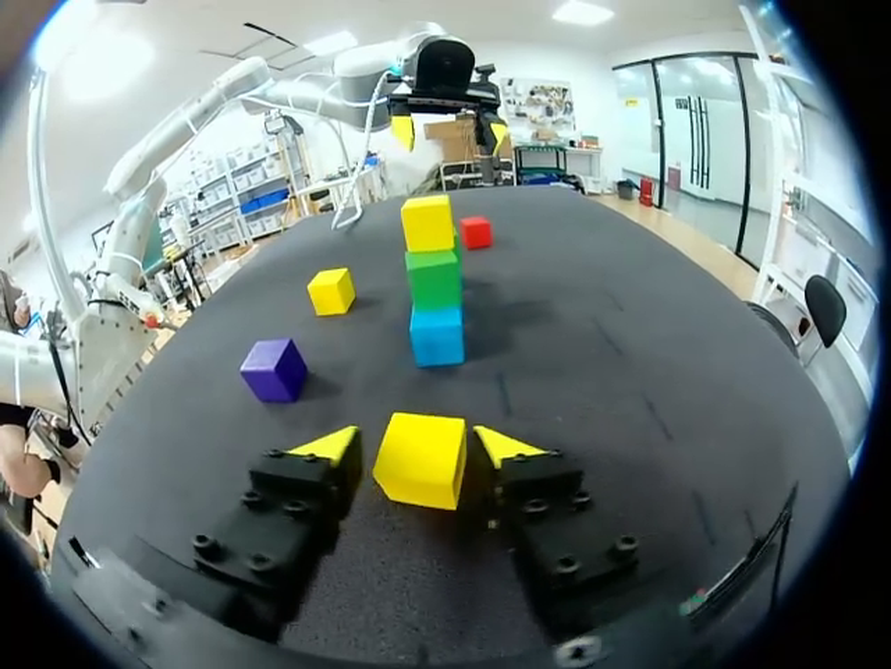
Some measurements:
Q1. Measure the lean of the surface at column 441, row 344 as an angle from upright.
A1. 8 deg.

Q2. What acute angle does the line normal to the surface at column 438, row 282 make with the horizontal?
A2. 4 deg.

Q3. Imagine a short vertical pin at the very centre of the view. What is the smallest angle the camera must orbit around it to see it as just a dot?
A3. 53 deg.

